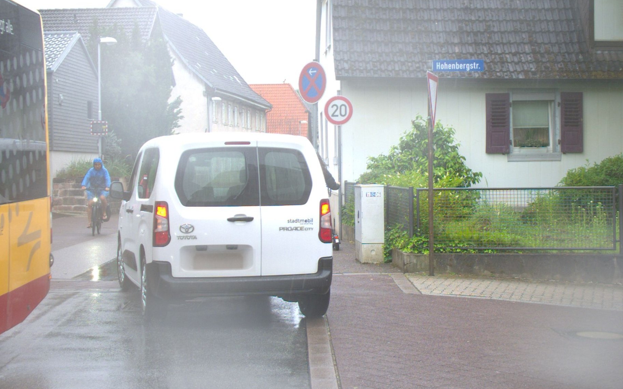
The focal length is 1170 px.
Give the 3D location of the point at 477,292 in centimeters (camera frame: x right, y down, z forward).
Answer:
(194, 113, 1371)

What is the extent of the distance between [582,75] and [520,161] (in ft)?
7.12

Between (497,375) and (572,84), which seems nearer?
(497,375)

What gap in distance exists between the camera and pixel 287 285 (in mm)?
10594

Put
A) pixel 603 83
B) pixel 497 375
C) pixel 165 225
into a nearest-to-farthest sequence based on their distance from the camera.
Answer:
pixel 497 375 → pixel 165 225 → pixel 603 83

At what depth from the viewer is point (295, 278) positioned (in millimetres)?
10683

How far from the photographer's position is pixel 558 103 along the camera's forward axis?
81.8ft

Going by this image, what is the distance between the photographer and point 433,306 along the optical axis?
12.4 metres

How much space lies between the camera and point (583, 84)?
24176 mm

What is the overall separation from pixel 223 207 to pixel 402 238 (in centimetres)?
650

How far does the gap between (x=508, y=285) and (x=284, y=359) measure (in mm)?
4825

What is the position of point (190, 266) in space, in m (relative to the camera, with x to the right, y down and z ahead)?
(-1.09, 0.65, 10.50)

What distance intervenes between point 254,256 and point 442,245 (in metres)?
5.08

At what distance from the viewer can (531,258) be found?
1489cm

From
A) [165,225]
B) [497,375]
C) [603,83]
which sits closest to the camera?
[497,375]

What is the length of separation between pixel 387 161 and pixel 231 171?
1370 cm

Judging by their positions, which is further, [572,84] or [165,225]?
[572,84]

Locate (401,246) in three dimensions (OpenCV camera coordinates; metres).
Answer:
(1.28, 0.73, 16.69)

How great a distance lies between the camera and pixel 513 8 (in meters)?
25.7

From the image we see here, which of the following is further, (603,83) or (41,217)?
(603,83)

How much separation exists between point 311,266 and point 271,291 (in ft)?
1.45

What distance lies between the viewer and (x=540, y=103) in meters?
25.0

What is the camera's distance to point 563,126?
24.9 m
